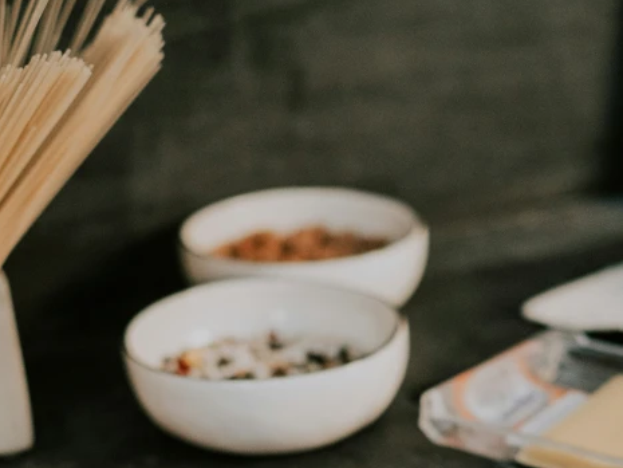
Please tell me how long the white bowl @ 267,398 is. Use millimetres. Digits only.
137
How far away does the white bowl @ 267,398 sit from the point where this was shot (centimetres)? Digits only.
79.9
